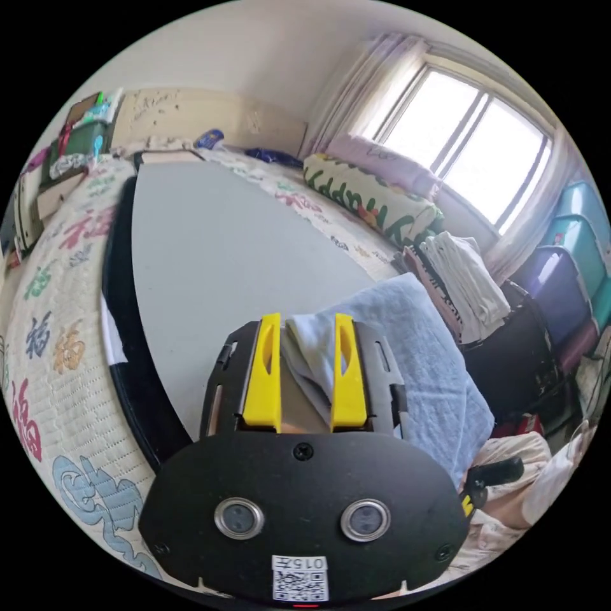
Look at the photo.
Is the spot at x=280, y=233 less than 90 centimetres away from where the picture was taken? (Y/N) Y
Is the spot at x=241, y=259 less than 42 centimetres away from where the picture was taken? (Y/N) Y
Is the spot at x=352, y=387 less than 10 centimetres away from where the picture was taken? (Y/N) Y
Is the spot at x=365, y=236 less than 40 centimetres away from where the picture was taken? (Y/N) N
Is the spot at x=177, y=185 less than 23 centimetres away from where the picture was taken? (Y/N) N
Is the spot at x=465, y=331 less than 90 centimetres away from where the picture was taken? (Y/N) Y
